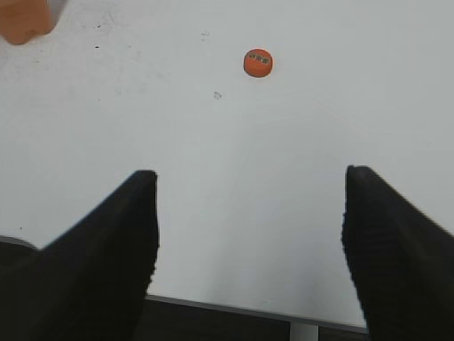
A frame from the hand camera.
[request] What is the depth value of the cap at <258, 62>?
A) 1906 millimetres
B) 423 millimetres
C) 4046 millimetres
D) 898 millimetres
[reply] B
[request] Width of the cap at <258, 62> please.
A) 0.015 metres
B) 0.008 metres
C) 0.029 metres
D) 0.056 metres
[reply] C
